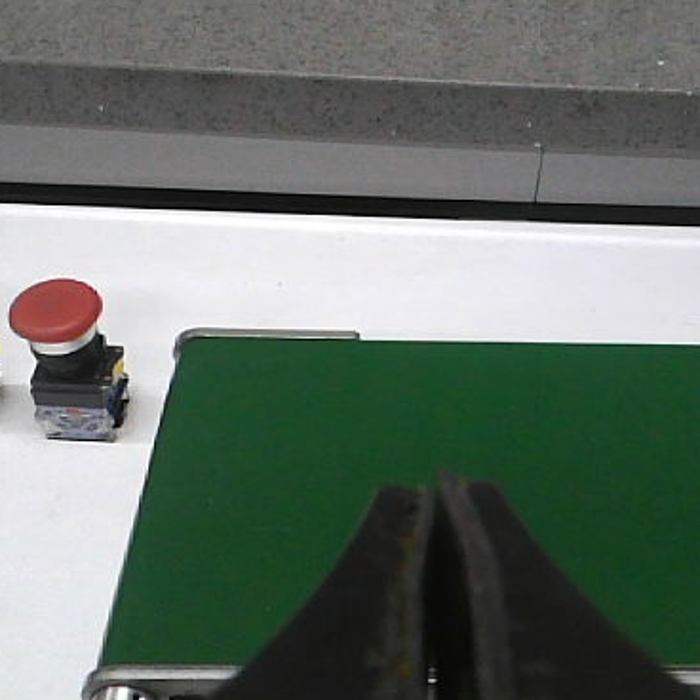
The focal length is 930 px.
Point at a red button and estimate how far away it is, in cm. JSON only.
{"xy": [54, 311], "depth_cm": 40.6}
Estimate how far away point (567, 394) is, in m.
0.388
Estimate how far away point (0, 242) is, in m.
0.553
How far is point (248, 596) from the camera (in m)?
0.316
